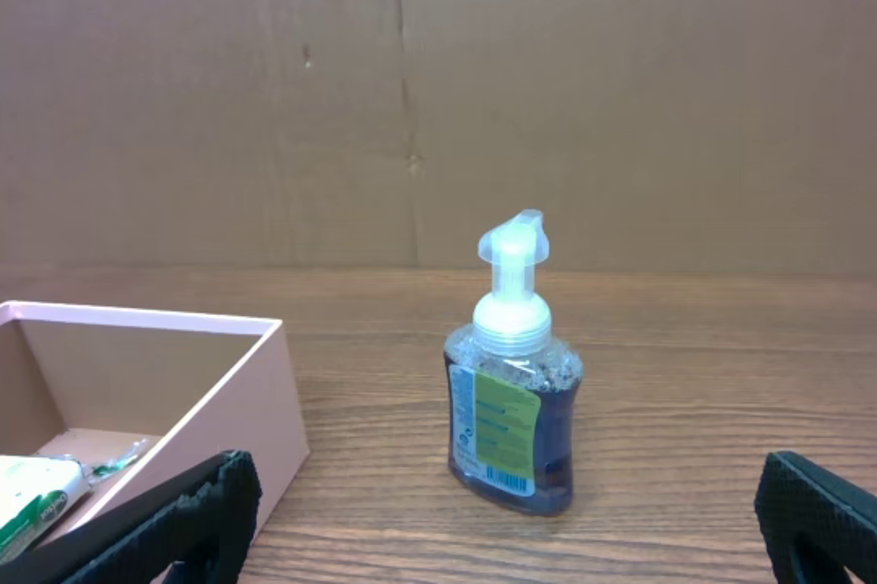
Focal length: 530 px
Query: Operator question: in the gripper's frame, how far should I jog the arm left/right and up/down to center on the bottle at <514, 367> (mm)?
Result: right: 6 / down: 80
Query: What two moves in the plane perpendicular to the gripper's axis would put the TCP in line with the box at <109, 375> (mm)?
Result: left: 260 / down: 124
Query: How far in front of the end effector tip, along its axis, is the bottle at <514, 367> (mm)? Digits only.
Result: 163
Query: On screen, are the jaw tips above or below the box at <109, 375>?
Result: Below
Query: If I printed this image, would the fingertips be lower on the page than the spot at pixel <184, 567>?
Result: No
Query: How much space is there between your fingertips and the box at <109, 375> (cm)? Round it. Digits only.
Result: 36
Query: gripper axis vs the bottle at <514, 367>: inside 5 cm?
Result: No
